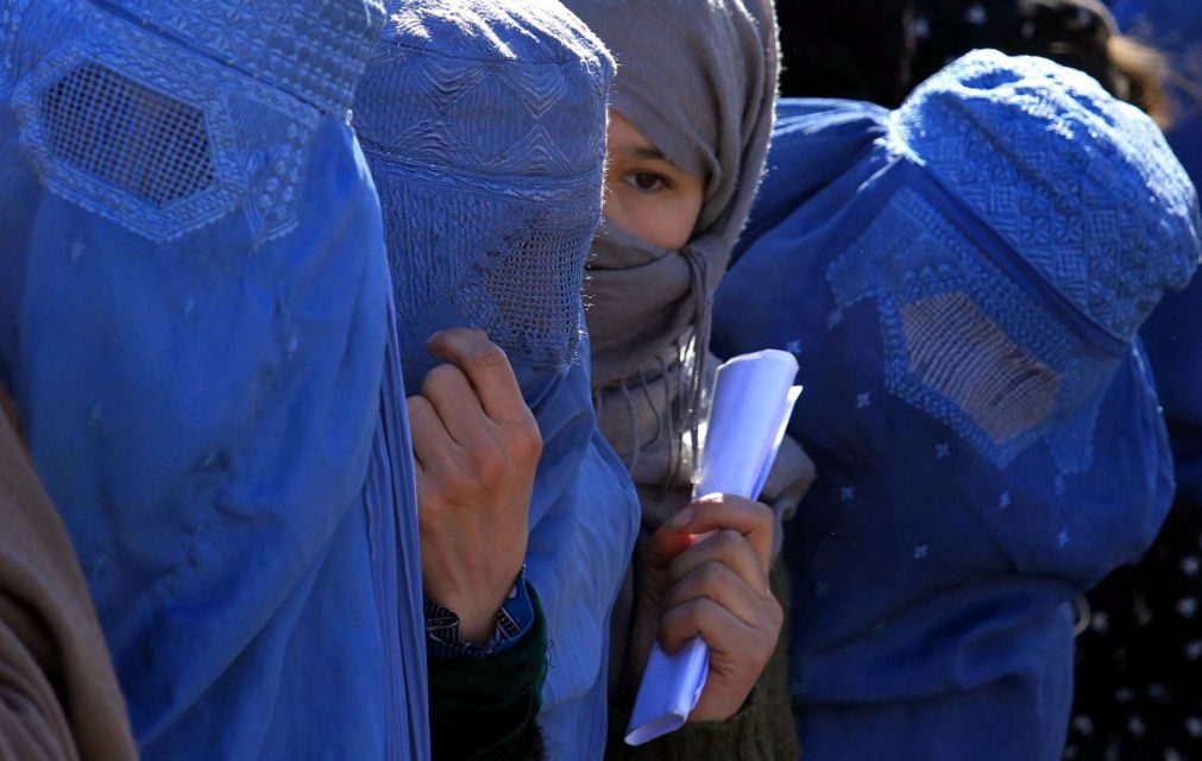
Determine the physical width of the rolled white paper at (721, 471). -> 5 cm
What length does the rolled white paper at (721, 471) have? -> 30 cm
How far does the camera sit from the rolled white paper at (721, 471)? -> 192 cm
